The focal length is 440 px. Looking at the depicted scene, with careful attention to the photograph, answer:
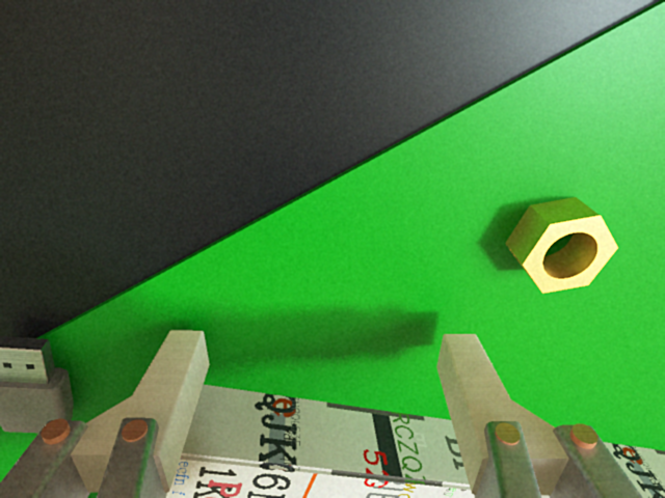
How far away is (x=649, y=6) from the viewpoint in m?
0.09

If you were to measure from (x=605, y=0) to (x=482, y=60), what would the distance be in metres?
0.03

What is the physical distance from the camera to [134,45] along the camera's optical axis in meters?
0.08

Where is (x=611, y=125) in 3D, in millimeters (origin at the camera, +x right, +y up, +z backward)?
(62, 27, -98)

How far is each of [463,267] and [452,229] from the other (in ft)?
0.04

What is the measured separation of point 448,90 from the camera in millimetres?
93

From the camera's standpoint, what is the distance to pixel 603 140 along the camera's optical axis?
0.327ft

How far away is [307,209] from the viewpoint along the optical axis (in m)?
0.10

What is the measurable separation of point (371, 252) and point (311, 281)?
0.056 feet

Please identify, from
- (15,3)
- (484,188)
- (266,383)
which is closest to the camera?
(15,3)

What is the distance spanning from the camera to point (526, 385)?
0.14m

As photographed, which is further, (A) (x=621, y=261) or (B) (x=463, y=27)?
(A) (x=621, y=261)

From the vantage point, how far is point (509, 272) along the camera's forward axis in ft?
0.38

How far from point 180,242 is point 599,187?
3.97 inches

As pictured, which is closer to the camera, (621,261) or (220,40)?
(220,40)

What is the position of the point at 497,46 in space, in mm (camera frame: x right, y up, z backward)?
(33, 41, -89)

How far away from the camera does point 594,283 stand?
0.398 feet
